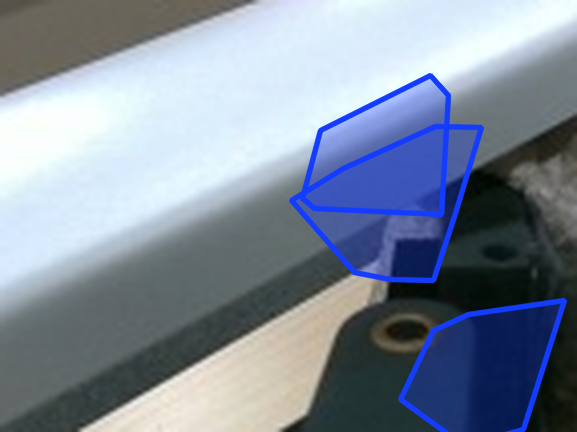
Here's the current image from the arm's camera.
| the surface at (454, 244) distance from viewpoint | 7.9 centimeters |
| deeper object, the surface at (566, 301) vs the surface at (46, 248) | the surface at (566, 301) |
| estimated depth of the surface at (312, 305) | 55.6 centimeters |
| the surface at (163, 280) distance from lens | 6.9 centimeters |
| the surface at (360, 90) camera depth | 7.3 centimeters |
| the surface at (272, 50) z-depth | 9.7 centimeters |
